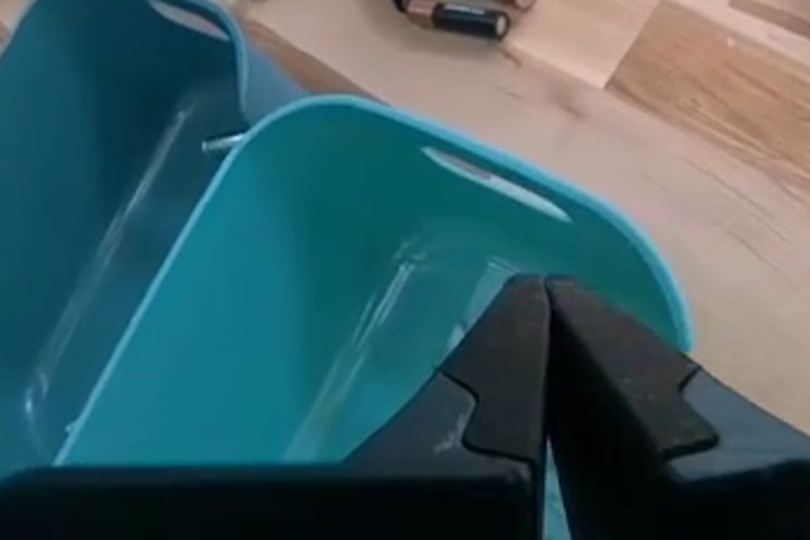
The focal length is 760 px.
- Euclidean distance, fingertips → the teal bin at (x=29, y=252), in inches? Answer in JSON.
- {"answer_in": 11.5}
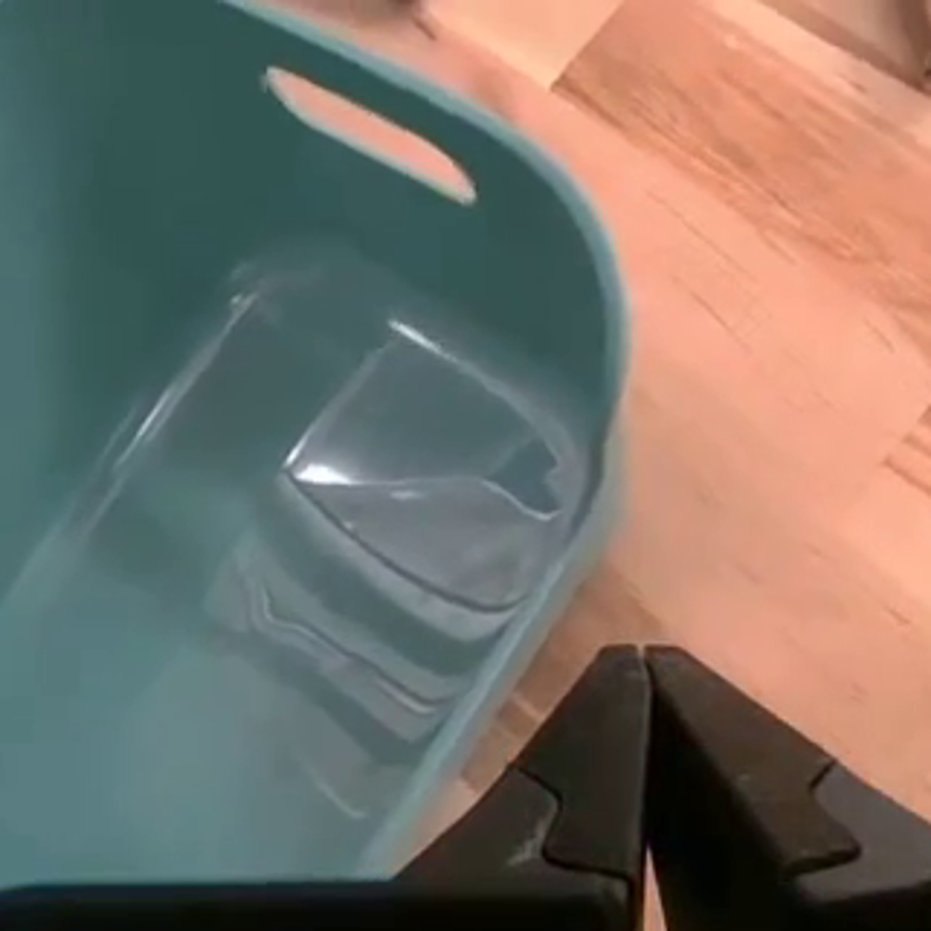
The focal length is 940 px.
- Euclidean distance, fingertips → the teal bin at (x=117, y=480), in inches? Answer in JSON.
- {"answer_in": 6.7}
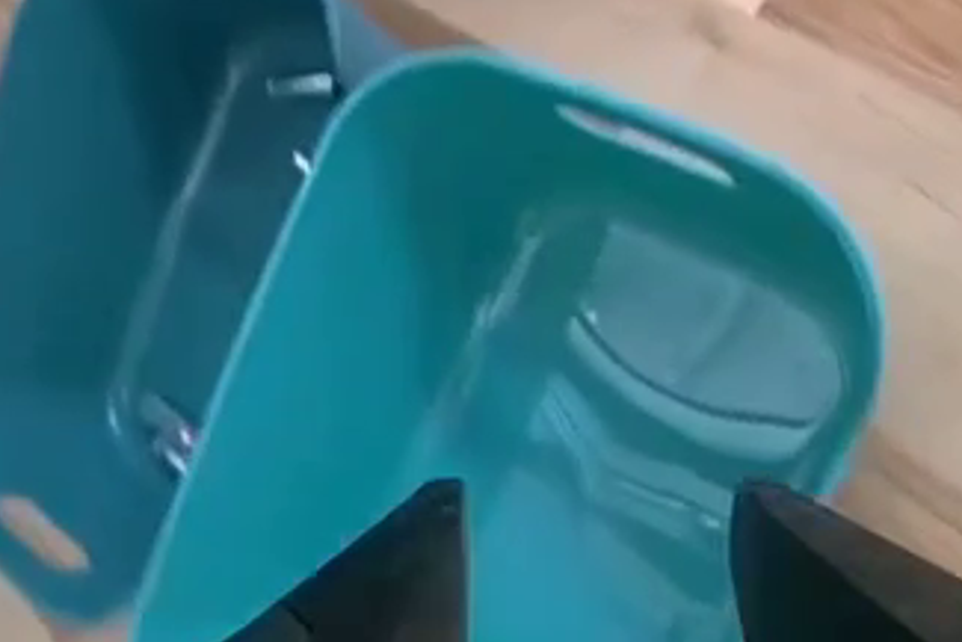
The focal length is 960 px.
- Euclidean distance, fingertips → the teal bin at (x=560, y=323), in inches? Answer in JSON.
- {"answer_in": 7.2}
